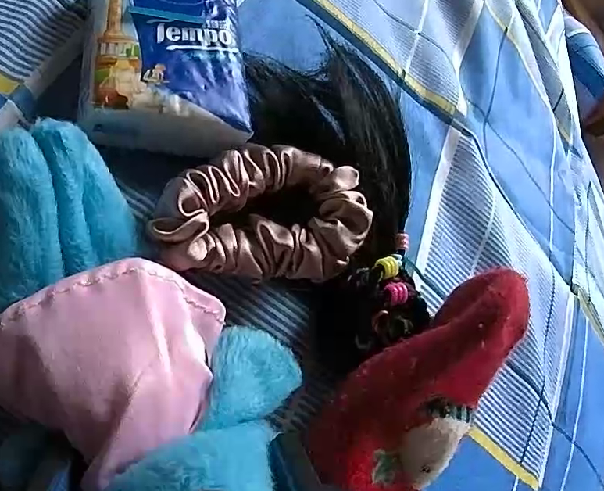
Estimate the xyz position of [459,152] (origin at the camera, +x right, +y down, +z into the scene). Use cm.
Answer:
(9.3, -5.5, 26.7)

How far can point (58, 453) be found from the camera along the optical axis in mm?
88

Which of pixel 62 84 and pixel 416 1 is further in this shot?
pixel 416 1

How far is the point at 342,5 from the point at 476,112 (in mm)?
116

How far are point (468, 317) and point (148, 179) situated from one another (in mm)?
107

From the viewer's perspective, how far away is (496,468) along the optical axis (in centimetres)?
23.3

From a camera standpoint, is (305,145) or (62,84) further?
(305,145)

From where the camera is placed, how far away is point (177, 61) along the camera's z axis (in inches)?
5.59

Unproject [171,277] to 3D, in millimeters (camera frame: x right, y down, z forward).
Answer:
(-34, 8, 121)

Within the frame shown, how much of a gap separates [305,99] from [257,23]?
0.053 m

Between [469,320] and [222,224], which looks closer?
[469,320]

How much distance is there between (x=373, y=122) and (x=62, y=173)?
0.375 ft

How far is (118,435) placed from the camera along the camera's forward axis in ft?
0.295

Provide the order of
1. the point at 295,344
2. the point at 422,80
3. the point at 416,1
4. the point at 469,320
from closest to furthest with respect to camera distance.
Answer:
1. the point at 469,320
2. the point at 295,344
3. the point at 422,80
4. the point at 416,1

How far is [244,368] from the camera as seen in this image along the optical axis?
4.56 inches

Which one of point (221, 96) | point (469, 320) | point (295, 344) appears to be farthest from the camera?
point (295, 344)

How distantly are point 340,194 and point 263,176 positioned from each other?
26 millimetres

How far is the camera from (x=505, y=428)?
0.245 metres

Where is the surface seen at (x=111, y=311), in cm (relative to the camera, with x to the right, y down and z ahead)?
(-4.4, 1.5, 10.3)

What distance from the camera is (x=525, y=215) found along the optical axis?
1.026ft

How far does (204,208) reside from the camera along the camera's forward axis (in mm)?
137

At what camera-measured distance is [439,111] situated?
27.0 centimetres
